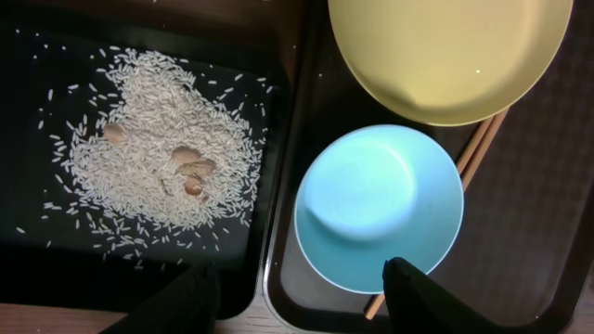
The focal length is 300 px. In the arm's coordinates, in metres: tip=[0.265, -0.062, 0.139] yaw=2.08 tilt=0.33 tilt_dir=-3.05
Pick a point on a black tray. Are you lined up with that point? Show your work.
Black tray: pixel (37, 260)
Going straight down, the gripper lands at: (272, 183)
Offset right in the picture ≈ -0.179 m
Offset up in the picture ≈ -0.057 m
Picture right, in the arm's axes = (cos(yaw), sin(yaw)) = (cos(2.08), sin(2.08)) = (-0.487, 0.873)
Picture up, in the arm's axes = (-sin(yaw), cos(yaw)) = (-0.873, -0.487)
Move = offset right × picture right + offset up × picture up = -0.179 × (-0.487, 0.873) + (-0.057) × (-0.873, -0.487) = (0.137, -0.129) m
New position = tip + move = (0.265, -0.062) + (0.137, -0.129) = (0.402, -0.191) m
Length of the move = √(0.137² + (-0.129)²) = 0.188 m
Lined up (within 0.02 m)? 0.188 ≥ 0.02, so no
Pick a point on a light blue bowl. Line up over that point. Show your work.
Light blue bowl: pixel (380, 209)
Going straight down, the gripper lands at: (272, 183)
Offset right in the picture ≈ 0.088 m
Offset up in the picture ≈ -0.023 m
Picture right, in the arm's axes = (cos(yaw), sin(yaw)) = (cos(2.08), sin(2.08)) = (-0.487, 0.873)
Picture up, in the arm's axes = (-sin(yaw), cos(yaw)) = (-0.873, -0.487)
Move = offset right × picture right + offset up × picture up = 0.088 × (-0.487, 0.873) + (-0.023) × (-0.873, -0.487) = (-0.023, 0.088) m
New position = tip + move = (0.265, -0.062) + (-0.023, 0.088) = (0.242, 0.026) m
Length of the move = √((-0.023)² + 0.088²) = 0.091 m
Already lined up (within 0.02 m)? 0.091 ≥ 0.02, so no
